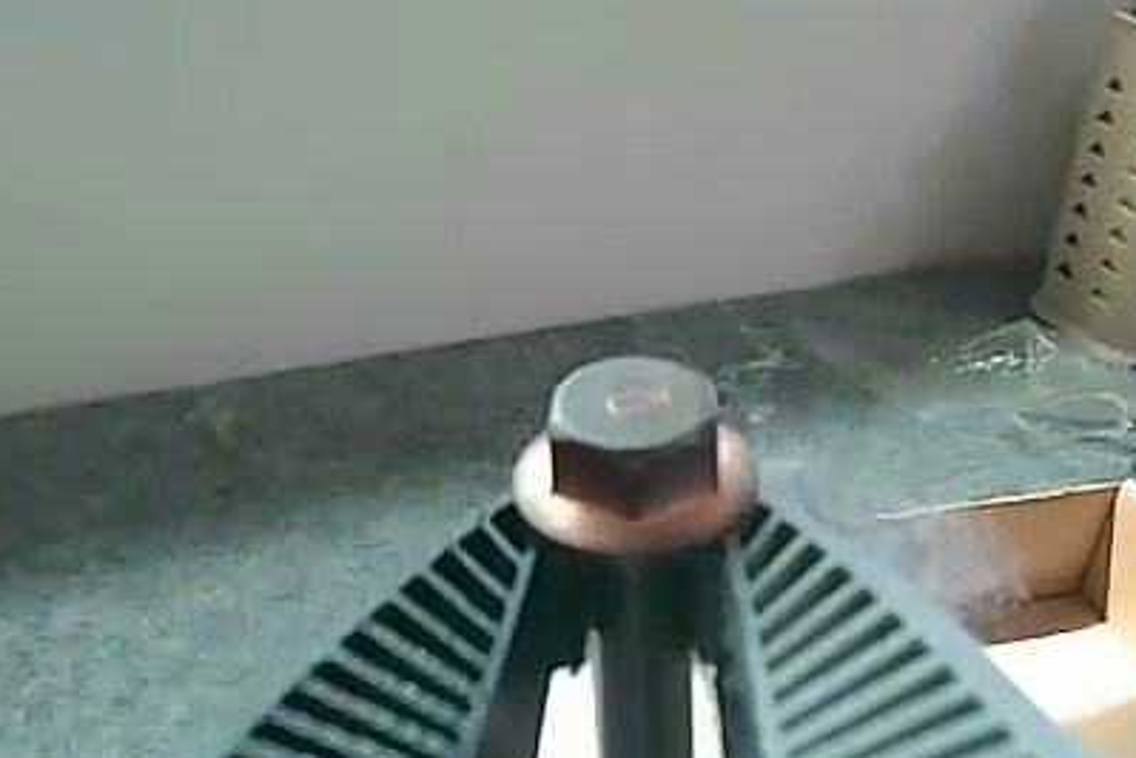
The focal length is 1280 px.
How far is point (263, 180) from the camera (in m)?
0.48
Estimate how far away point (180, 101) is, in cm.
45.5
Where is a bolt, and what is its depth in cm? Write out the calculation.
Location: (630, 423)
Edges: (548, 437), (716, 437)
Apparent size = 716 - 548 = 168 px
Physical size ≈ 1.5 cm
Depth = focal length · physical size / apparent size = 1280 · 1.5 / 168 = 11.4 cm
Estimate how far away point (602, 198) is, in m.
0.57
